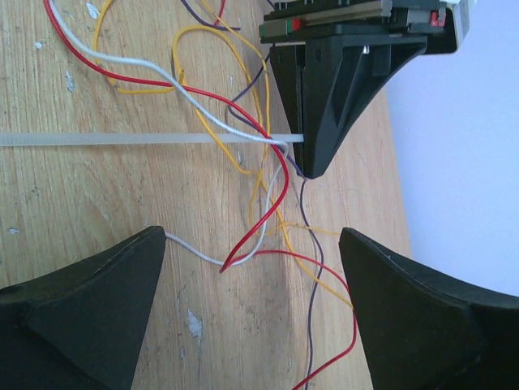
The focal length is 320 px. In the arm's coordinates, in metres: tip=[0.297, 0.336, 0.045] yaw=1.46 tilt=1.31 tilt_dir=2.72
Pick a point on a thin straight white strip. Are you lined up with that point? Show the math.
Thin straight white strip: at (49, 140)
Going straight down, the gripper lands at: (195, 243)
Error right in the picture ≈ -0.078 m
Error up in the picture ≈ 0.032 m
Picture right, in the arm's axes = (cos(yaw), sin(yaw)) = (cos(1.46), sin(1.46)) = (0.111, 0.994)
Picture up, in the arm's axes = (-sin(yaw), cos(yaw)) = (-0.994, 0.111)
Move = error right * picture right + error up * picture up = -0.078 * (0.111, 0.994) + 0.032 * (-0.994, 0.111) = (-0.040, -0.074) m
Goal = tip + move = (0.297, 0.336) + (-0.040, -0.074) = (0.257, 0.262) m
Distance to move = sqrt((-0.040)^2 + (-0.074)^2) = 0.084 m
Lined up (within 0.02 m)? 0.084 >= 0.02, so no
